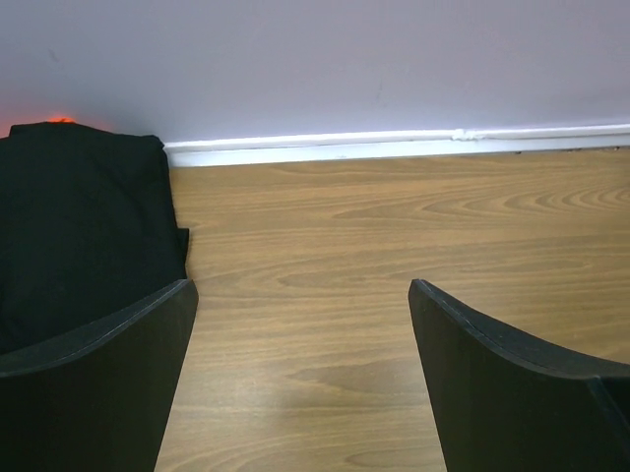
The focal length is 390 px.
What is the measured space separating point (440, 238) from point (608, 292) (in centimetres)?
17.6

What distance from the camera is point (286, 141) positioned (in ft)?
1.51

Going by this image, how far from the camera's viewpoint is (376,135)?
18.16 inches

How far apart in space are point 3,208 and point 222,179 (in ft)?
0.68

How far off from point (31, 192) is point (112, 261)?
0.331 feet

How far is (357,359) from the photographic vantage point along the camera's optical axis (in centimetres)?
36.8

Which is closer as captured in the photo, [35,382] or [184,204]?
[35,382]

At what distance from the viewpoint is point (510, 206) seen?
42.4cm

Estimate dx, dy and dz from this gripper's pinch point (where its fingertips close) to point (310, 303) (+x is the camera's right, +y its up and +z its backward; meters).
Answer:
(-0.001, -0.044, -0.238)

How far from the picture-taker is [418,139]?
46.0 cm

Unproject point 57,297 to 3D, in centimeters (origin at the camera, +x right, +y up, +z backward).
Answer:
(-23.2, -5.1, -34.1)

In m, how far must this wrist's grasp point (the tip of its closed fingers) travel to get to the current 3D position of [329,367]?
0.24

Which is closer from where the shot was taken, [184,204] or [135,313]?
[135,313]

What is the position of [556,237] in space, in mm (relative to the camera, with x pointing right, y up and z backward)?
(257, 3, -410)

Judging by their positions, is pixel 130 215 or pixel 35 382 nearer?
pixel 35 382

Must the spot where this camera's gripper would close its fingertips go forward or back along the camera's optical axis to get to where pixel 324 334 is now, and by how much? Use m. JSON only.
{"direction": "forward", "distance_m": 0.227}

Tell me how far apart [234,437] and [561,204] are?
41.7 centimetres

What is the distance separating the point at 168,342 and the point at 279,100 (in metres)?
0.34

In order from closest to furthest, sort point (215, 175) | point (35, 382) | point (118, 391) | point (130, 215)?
point (35, 382) → point (118, 391) → point (130, 215) → point (215, 175)

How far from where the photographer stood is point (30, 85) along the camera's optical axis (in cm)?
37.4

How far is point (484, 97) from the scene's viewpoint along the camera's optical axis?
418mm

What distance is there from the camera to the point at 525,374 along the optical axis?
2.70 inches

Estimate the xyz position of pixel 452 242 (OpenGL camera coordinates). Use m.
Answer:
(0.143, -0.002, -0.409)

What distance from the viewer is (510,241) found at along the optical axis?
409 mm

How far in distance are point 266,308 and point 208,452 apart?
5.42 inches

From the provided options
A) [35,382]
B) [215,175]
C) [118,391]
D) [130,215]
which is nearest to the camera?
[35,382]

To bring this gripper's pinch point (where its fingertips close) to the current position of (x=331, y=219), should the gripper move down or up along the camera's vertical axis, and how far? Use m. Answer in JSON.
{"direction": "up", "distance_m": 0.041}
